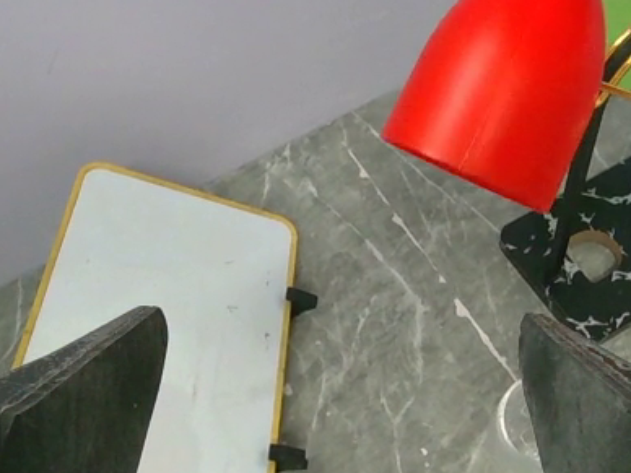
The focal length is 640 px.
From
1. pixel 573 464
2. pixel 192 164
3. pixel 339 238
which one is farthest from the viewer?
pixel 192 164

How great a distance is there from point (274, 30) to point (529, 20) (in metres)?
0.423

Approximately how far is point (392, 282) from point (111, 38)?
0.338 meters

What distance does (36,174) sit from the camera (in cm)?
63.2

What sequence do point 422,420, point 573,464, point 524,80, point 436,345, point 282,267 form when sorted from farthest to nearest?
point 282,267
point 436,345
point 422,420
point 524,80
point 573,464

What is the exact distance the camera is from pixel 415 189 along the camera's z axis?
0.675 meters

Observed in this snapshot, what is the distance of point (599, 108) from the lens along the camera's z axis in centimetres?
38.8

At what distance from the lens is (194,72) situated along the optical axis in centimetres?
62.6

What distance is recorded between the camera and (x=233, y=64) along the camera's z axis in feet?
2.094

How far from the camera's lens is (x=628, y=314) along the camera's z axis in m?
0.536

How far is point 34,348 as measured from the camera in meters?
0.490

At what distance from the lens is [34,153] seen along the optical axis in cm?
61.5

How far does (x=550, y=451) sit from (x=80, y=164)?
60.5 centimetres

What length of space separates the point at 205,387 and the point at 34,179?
0.916 feet

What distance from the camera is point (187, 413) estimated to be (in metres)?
0.512

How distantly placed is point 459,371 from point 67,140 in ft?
1.397

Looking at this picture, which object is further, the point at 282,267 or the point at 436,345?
the point at 282,267

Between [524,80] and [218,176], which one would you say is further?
[218,176]

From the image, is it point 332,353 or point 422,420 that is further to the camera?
point 332,353

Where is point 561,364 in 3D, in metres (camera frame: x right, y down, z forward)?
(0.046, 0.024, 0.117)

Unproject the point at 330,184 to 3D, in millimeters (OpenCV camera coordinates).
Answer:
(17, -57, 700)

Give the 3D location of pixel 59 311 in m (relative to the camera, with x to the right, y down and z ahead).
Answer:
(-0.202, 0.059, 0.511)

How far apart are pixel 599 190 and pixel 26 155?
55.0 centimetres
